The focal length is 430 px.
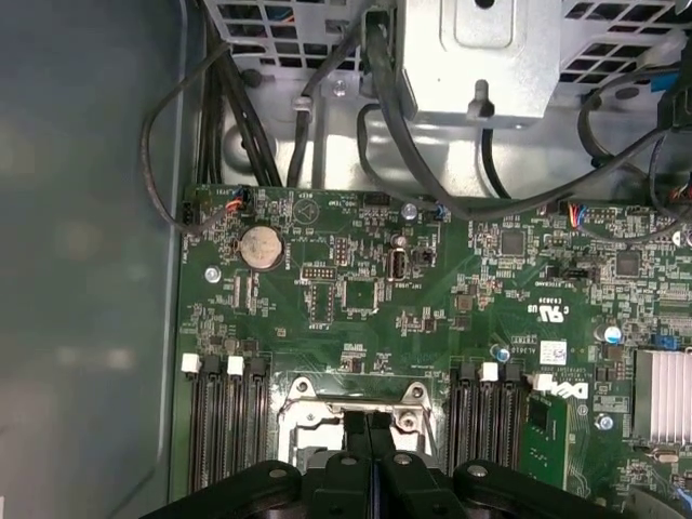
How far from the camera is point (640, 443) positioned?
209 mm

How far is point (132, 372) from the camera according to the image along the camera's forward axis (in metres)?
0.17

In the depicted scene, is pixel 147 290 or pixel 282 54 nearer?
pixel 147 290

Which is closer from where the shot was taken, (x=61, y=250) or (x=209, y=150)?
(x=61, y=250)

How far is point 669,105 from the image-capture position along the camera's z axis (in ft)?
0.54

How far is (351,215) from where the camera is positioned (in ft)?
0.69

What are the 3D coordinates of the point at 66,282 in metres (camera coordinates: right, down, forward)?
(-0.083, 0.006, 0.127)

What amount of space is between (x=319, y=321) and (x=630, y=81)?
0.615ft

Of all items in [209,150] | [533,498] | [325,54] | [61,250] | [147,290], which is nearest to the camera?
[533,498]

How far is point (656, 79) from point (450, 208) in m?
0.12

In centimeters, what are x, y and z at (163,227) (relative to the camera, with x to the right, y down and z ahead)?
(-8.2, -1.7, 19.5)

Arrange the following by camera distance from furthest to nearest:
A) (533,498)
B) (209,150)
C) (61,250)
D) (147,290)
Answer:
(209,150) > (147,290) > (61,250) > (533,498)

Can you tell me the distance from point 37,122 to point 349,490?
121mm

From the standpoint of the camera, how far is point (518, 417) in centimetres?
20.3

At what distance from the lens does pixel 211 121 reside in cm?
22.5

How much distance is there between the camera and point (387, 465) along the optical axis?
109 mm

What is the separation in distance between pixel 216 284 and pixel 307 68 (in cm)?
11.8

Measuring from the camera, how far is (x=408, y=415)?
7.93 inches

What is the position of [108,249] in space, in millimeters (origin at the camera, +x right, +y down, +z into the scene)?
(-83, -5, 150)

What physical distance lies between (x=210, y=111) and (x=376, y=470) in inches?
7.55

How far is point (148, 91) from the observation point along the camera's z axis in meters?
0.17

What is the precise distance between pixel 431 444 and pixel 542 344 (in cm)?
7.3

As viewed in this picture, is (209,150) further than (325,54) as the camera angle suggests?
Yes
